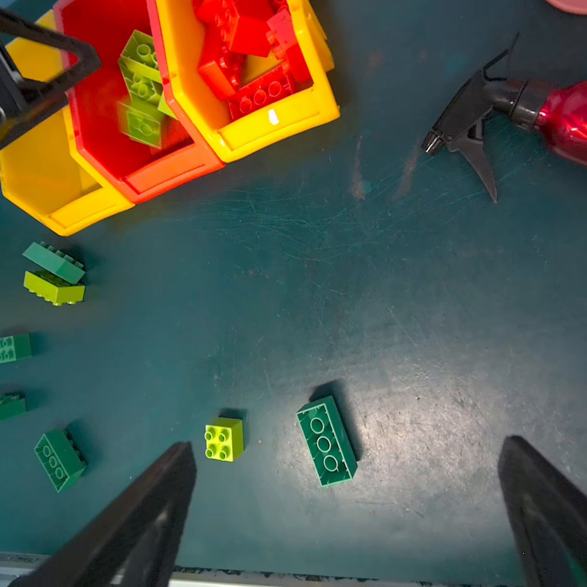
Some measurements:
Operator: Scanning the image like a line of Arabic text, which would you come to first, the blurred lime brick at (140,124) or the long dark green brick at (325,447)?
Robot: the long dark green brick
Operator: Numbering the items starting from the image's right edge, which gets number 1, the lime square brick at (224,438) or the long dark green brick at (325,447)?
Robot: the long dark green brick
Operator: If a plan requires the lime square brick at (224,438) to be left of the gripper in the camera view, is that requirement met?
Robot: yes
